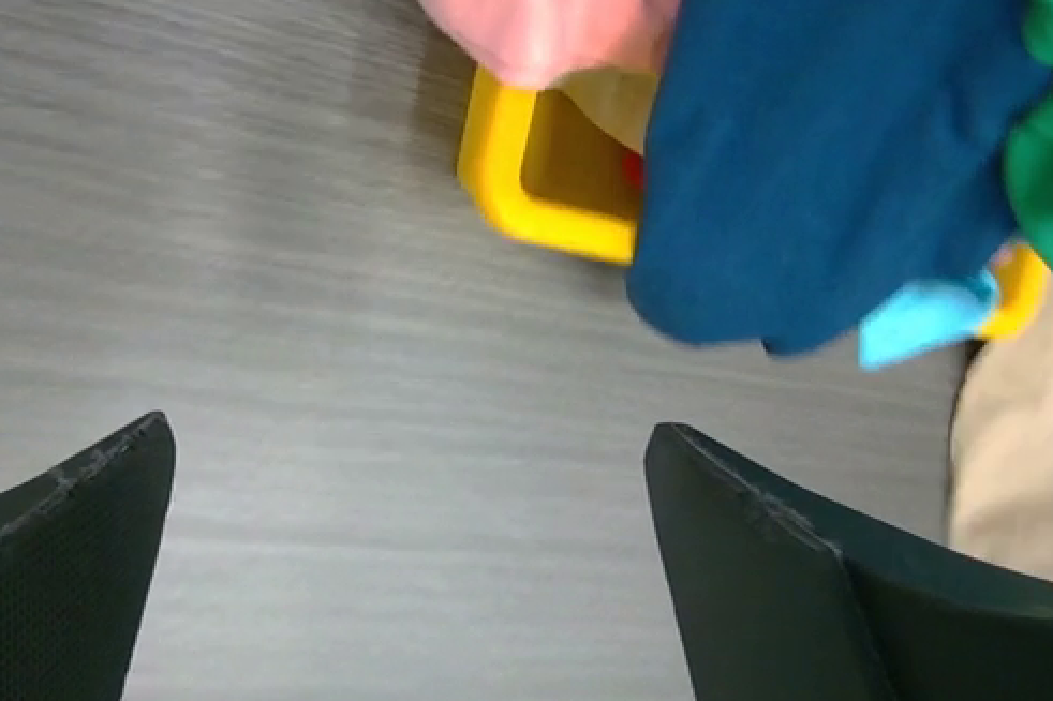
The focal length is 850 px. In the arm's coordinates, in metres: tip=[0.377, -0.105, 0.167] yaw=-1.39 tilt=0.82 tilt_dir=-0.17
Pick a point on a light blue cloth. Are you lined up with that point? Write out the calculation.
Light blue cloth: pixel (931, 314)
Spot straight below the gripper: (267, 335)
Gap right in the image ≈ 0.232 m
Gap up in the image ≈ 0.006 m
Image right, in the arm's axes = (cos(yaw), sin(yaw)) = (cos(-1.39), sin(-1.39)) = (0.180, -0.984)
Image up, in the arm's axes = (-sin(yaw), cos(yaw)) = (0.984, 0.180)
Move = gap right · image right + gap up · image up = 0.232 · (0.180, -0.984) + 0.006 · (0.984, 0.180) = (0.048, -0.227) m
Goal = tip + move = (0.377, -0.105) + (0.048, -0.227) = (0.425, -0.332) m
Length of the move = √(0.048² + (-0.227)²) = 0.232 m
Lined up (within 0.02 m)? 0.232 ≥ 0.02, so no
